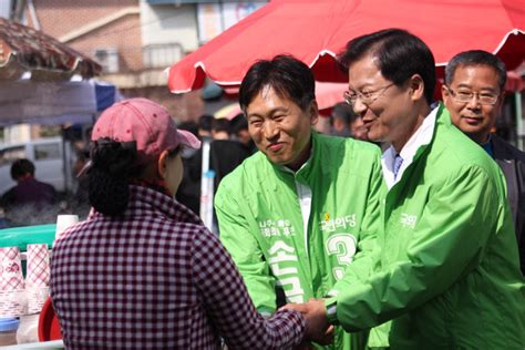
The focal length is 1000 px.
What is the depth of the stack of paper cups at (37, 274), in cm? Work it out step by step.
Edge pixels: (38, 244), (36, 313)
Physical span: about 28.0 cm
Apparent span = sqrt((38 - 36)^2 + (313 - 244)^2) = 69 px
Distance = focal length * physical span / apparent span = 1000 * 28.0 / 69 = 405.8 cm
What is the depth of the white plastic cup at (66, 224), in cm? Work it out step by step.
Edge pixels: (55, 236), (78, 217)
Physical span: about 12.8 cm
Apparent span = sqrt((78 - 55)^2 + (236 - 217)^2) = 30 px
Distance = focal length * physical span / apparent span = 1000 * 12.8 / 30 = 426.7 cm
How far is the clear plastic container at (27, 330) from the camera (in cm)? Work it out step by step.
Edge pixels: (27, 314), (27, 343)
Physical span: about 11.0 cm
Apparent span = 343 - 314 = 29 px
Distance = focal length * physical span / apparent span = 1000 * 11.0 / 29 = 379.3 cm
